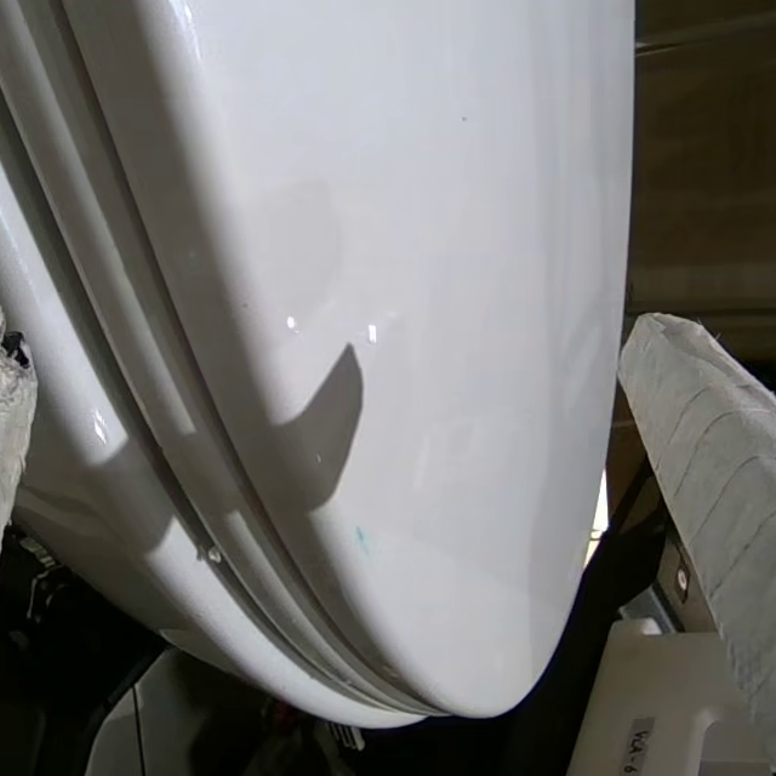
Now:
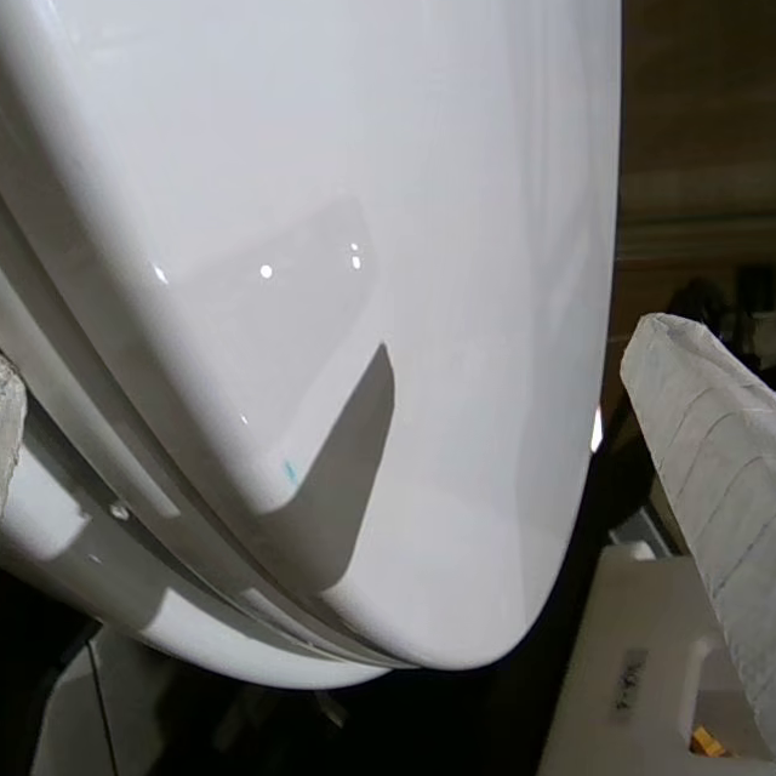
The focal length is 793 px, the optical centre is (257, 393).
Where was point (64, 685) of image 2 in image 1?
[110, 724]
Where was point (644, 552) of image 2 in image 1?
[651, 628]
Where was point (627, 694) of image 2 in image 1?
[634, 759]
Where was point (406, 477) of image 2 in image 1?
[455, 543]
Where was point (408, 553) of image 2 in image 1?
[453, 609]
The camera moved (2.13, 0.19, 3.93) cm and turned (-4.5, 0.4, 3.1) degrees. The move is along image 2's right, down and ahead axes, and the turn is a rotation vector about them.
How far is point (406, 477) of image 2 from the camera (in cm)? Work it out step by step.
In image 1: (455, 543)
Lens distortion: small
Without the rotation = (455, 543) rotated by (4.5, -0.4, -3.1) degrees = (453, 469)
Parallax in x = 453 - 406 = 47 px
Pixels from centre = 453 - 257 = 196 px
Depth = (focal length × move right - pixels from centre × move ahead) / parallax = (793 × 2.13 - 196 × 3.93) / 47 = (1689.09 - 770.28) / 47 = 918.81 / 47 = 19.5 cm
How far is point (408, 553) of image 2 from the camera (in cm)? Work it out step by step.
In image 1: (453, 609)
Lens distortion: small
Without the rotation = (453, 609) rotated by (4.5, -0.4, -3.1) degrees = (453, 533)
Parallax in x = 453 - 408 = 45 px
Pixels from centre = 453 - 257 = 196 px
Depth = (focal length × move right - pixels from centre × move ahead) / parallax = (793 × 2.13 - 196 × 3.93) / 45 = (1689.09 - 770.28) / 45 = 918.81 / 45 = 20.4 cm
